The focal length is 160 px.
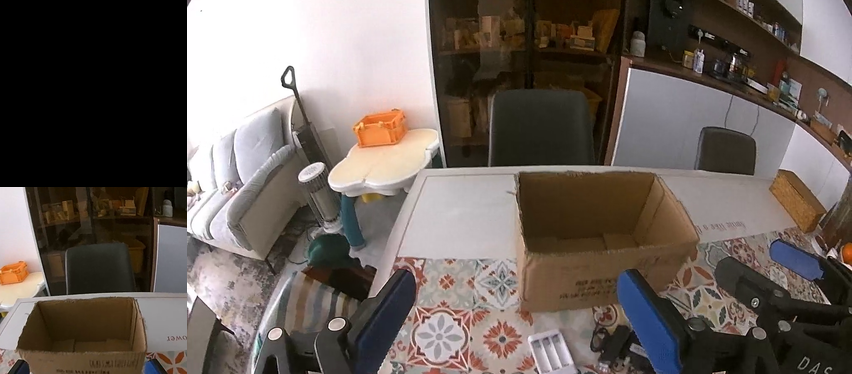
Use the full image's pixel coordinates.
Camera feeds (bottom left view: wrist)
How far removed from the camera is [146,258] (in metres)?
1.217

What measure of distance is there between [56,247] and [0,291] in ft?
2.237

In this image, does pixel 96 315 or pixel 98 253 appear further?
pixel 98 253

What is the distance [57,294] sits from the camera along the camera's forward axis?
4.546ft

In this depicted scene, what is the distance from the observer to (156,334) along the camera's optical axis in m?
0.438

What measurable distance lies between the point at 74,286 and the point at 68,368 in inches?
27.47

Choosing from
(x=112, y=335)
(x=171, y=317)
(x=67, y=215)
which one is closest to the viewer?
(x=112, y=335)

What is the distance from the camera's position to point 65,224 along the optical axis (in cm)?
113.5

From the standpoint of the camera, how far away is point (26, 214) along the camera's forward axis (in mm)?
1372

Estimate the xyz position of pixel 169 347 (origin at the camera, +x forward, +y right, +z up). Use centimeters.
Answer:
(38.8, 21.7, -17.6)

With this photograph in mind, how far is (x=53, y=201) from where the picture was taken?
3.443 ft

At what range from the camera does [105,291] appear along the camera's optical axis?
938 mm

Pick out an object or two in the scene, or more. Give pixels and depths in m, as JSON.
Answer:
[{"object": "orange crate", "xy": [12, 276], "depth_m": 1.409}]

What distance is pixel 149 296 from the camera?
617 millimetres

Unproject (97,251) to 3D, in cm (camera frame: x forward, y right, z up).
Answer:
(92.2, 2.4, 16.8)

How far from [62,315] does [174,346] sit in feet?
1.050

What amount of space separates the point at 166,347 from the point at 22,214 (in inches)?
61.23

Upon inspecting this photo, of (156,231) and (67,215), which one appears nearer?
(156,231)
